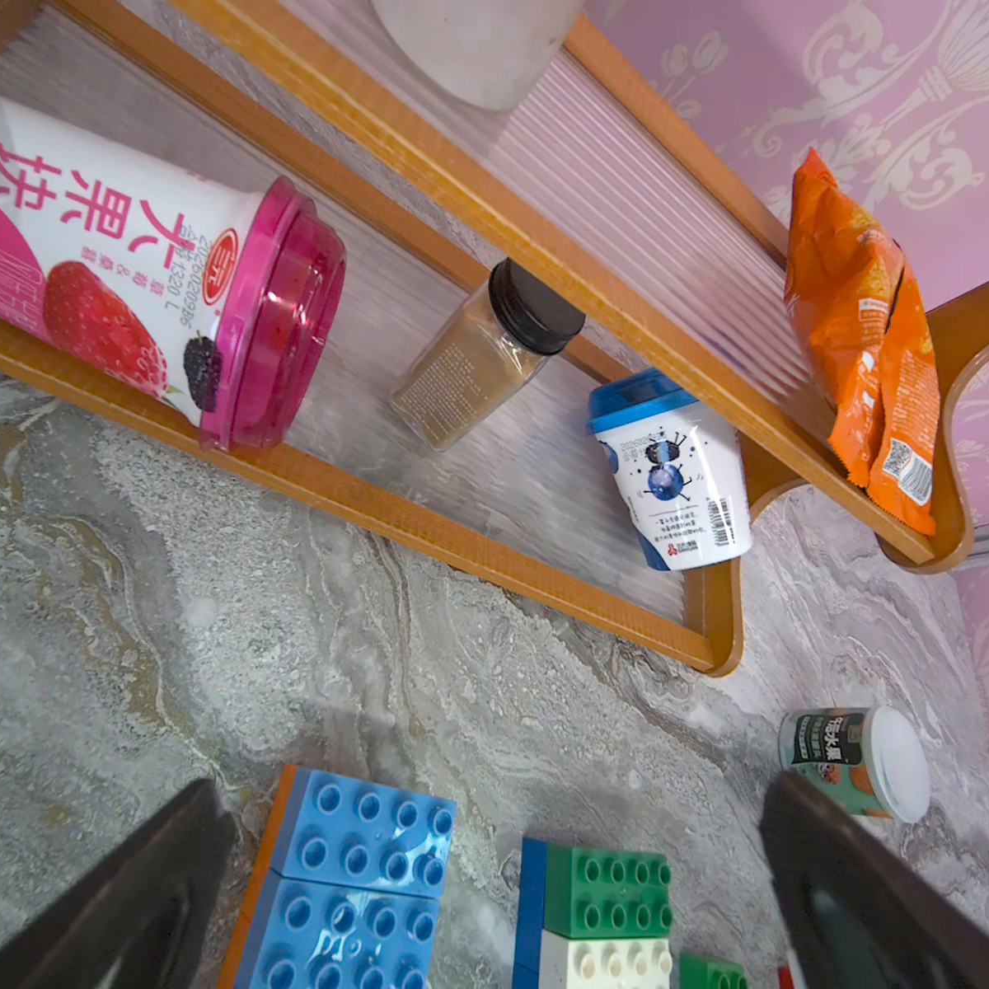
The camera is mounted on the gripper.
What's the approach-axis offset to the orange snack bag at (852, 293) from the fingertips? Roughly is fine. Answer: 19 centimetres
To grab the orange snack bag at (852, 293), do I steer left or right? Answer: Right
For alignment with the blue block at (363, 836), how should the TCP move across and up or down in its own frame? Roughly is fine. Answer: Left: 5 centimetres, then down: 11 centimetres
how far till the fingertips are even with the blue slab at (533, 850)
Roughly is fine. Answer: 11 centimetres
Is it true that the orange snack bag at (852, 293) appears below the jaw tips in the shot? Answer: No
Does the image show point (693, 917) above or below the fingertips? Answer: Below
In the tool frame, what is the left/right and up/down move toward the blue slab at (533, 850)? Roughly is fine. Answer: Right: 2 centimetres, then down: 19 centimetres
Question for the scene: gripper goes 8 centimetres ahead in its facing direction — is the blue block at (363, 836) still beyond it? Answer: No
